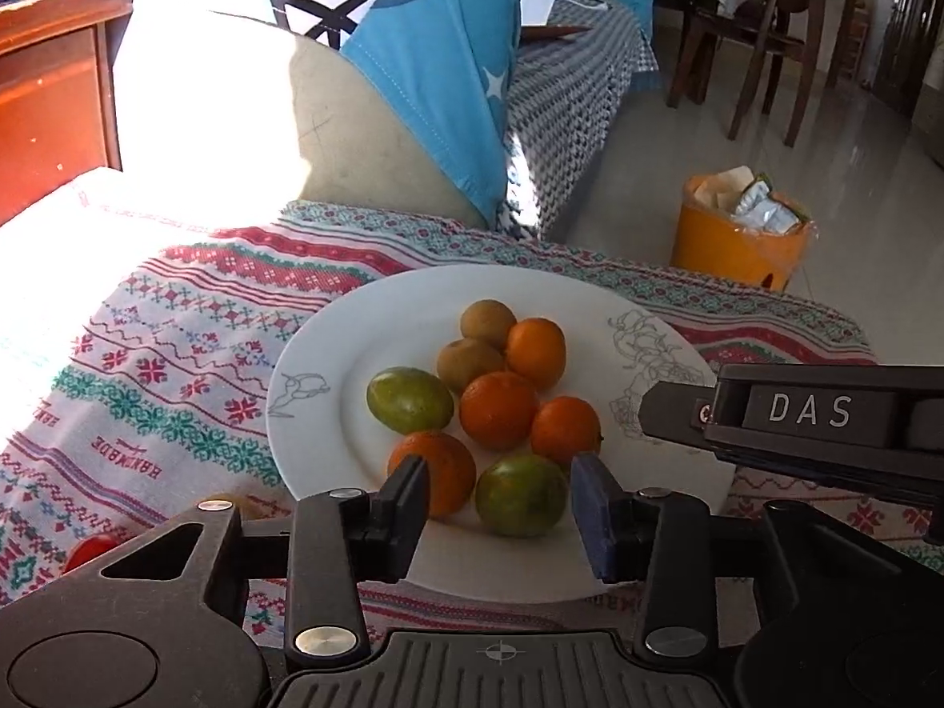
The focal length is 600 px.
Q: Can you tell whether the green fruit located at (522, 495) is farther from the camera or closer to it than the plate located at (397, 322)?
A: closer
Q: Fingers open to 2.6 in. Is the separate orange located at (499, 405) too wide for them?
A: nope
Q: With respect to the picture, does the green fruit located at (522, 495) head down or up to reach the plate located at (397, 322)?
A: up
